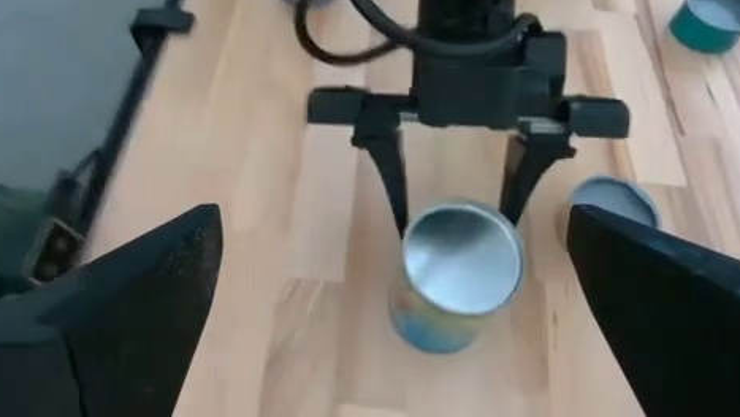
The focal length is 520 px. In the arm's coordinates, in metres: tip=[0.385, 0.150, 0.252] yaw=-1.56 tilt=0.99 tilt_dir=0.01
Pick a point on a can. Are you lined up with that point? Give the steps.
Can: at (461, 248)
Going straight down, the gripper lands at: (371, 415)
Offset right in the image ≈ 0.048 m
Offset up in the image ≈ 0.069 m
Image right, in the arm's axes = (cos(yaw), sin(yaw)) = (cos(-1.56), sin(-1.56)) = (0.011, -1.000)
Image up, in the arm's axes = (-sin(yaw), cos(yaw)) = (1.000, 0.011)
Move = offset right × image right + offset up × image up = 0.048 × (0.011, -1.000) + 0.069 × (1.000, 0.011) = (0.070, -0.047) m
Goal = tip + move = (0.385, 0.150) + (0.070, -0.047) = (0.455, 0.103) m
Distance to move = √(0.070² + (-0.047)²) = 0.084 m
Lined up (within 0.02 m)? 0.084 ≥ 0.02, so no
